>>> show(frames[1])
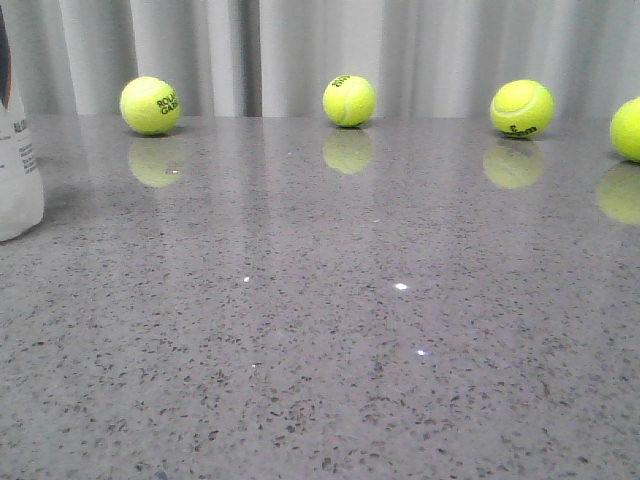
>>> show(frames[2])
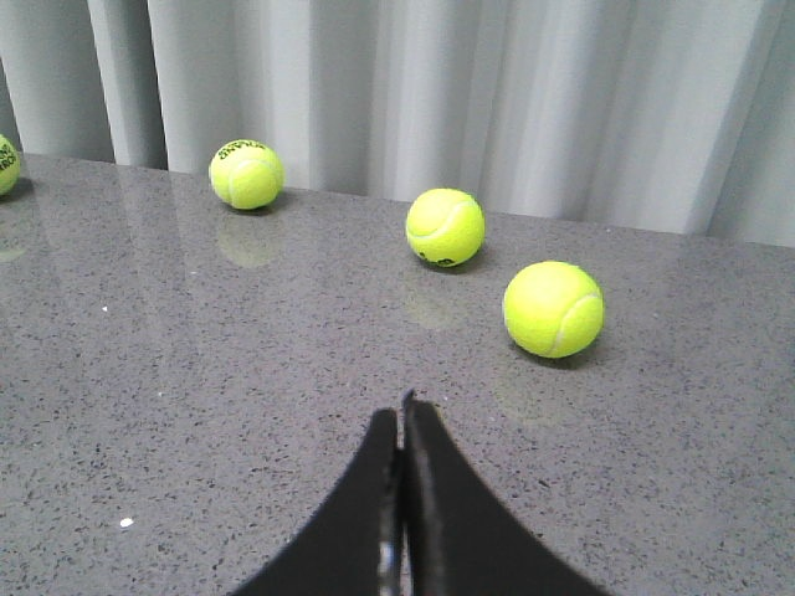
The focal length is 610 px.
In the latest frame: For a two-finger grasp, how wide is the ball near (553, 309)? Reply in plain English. Best guess: 2.6 inches.
